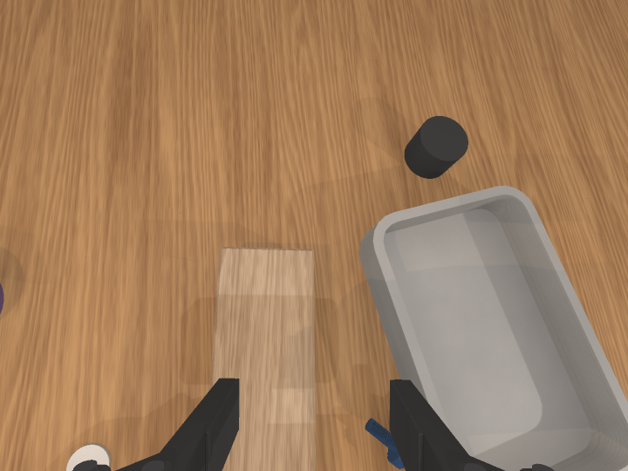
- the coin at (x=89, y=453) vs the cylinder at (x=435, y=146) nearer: the coin
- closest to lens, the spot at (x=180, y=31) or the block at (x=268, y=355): the block at (x=268, y=355)
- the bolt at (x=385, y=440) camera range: 0.205 m
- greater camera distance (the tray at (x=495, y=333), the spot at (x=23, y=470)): the tray at (x=495, y=333)
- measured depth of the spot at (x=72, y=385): 0.200 m
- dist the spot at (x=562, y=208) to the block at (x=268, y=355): 0.265 m
